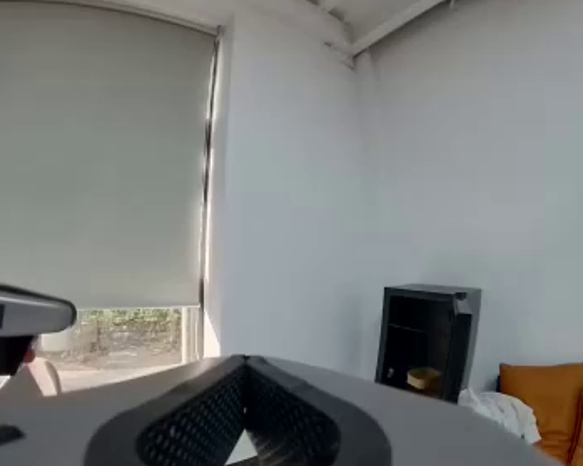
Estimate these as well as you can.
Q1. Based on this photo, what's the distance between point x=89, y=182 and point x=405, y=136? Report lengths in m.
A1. 1.807

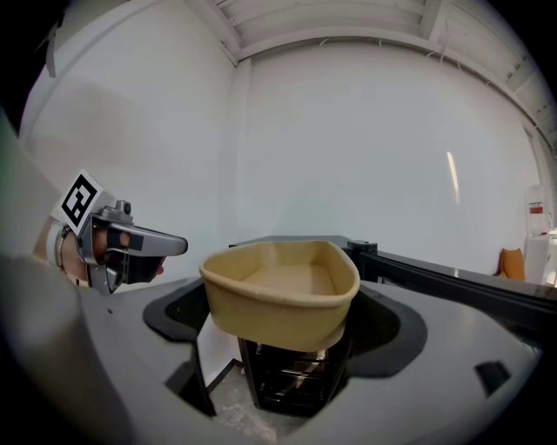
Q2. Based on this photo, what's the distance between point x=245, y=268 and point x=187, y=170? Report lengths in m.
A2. 0.660

